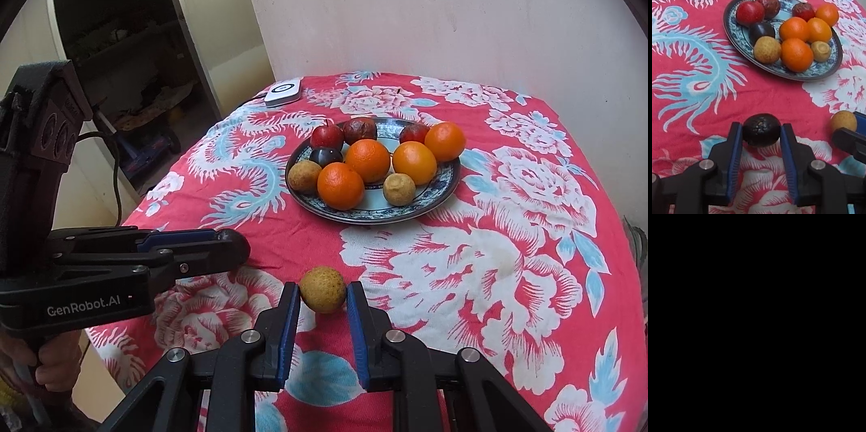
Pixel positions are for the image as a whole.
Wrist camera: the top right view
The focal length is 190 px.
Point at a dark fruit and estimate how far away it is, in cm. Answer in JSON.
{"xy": [761, 130], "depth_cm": 11.7}
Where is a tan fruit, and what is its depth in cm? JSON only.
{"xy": [843, 121], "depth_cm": 14.2}
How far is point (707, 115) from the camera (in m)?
0.14
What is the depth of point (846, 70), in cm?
22.4
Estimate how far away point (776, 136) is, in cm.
12.0
